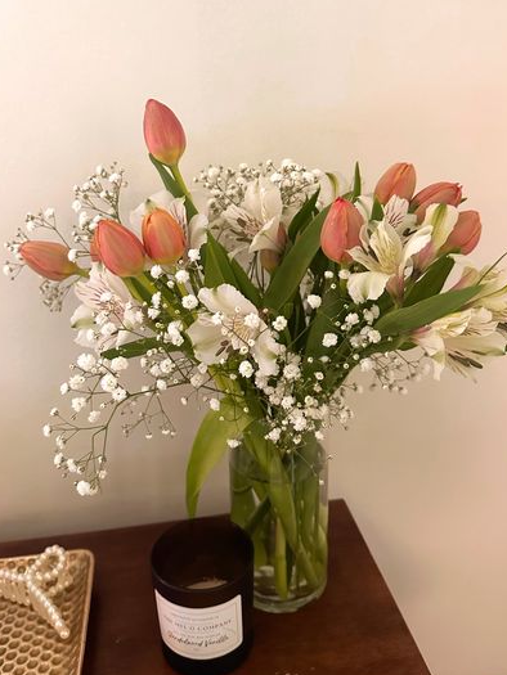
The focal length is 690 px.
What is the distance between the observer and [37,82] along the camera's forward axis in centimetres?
74

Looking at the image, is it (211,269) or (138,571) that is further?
(138,571)

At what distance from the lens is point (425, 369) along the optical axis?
643mm

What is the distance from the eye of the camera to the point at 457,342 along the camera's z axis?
58cm

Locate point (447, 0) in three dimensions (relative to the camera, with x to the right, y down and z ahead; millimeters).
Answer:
(223, -387, 785)

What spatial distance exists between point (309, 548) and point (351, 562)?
118 millimetres

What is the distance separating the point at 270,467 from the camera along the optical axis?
681mm

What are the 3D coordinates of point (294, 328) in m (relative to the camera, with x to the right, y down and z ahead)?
(0.04, -0.01, 0.65)

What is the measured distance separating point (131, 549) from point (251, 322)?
18.8 inches

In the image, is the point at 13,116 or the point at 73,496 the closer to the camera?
the point at 13,116

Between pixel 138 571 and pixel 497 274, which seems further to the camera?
pixel 138 571

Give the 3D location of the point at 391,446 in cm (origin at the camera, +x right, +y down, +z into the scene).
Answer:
(19, 15, 98)

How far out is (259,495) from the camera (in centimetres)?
73

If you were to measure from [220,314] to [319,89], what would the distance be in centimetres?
39

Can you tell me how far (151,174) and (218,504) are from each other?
0.45 meters

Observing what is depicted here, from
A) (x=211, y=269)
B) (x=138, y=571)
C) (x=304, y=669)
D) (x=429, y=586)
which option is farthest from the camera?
(x=429, y=586)

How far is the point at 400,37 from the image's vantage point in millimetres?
790

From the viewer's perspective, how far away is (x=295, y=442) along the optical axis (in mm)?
616

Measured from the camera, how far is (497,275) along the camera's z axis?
0.57 metres

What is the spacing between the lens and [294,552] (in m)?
0.74

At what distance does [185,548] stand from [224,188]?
376 mm

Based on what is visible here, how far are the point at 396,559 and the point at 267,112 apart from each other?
686mm

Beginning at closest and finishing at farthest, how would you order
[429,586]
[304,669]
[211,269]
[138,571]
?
[211,269], [304,669], [138,571], [429,586]
